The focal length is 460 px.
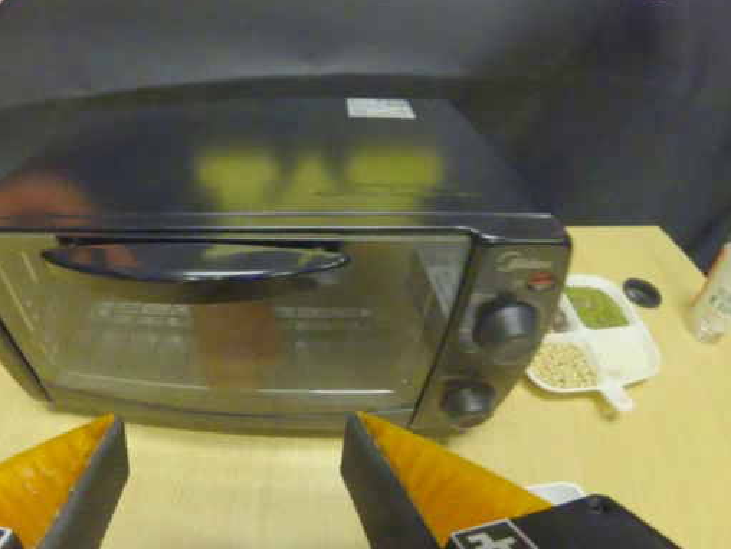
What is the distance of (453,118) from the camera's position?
13.43 inches

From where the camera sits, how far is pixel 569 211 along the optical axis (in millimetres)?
699

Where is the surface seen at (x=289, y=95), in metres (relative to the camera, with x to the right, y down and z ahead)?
(-0.084, -0.252, 0.528)

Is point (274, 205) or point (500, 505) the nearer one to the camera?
point (500, 505)

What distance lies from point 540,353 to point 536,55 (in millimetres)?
444

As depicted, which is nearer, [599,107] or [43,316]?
[43,316]

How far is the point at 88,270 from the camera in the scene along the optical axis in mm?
175

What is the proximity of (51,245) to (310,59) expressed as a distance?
1.440 feet

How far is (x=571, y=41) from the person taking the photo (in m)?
0.53

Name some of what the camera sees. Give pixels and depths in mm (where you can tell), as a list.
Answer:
- white divided dish [593,336]: 398 mm
- toaster oven [258,303]

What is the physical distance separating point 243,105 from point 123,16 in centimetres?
27.9

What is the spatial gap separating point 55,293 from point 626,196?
0.81 meters

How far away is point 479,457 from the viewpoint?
0.31m

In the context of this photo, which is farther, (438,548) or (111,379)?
(111,379)

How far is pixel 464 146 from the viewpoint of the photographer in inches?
11.34

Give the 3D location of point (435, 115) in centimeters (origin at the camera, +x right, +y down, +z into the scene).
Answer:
(6.1, -13.9, 34.4)

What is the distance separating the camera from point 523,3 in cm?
49.0

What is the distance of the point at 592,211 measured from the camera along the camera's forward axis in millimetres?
705
